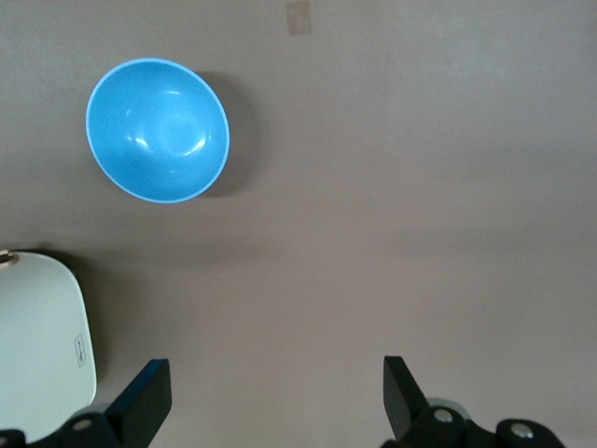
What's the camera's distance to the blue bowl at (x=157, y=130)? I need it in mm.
389
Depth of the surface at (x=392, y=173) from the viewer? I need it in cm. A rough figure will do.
42
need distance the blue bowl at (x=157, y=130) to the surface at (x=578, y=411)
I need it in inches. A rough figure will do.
28
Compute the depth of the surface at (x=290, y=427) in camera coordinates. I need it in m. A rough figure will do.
0.54
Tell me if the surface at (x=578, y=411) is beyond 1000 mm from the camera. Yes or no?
No.
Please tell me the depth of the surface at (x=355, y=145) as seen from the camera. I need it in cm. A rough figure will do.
41
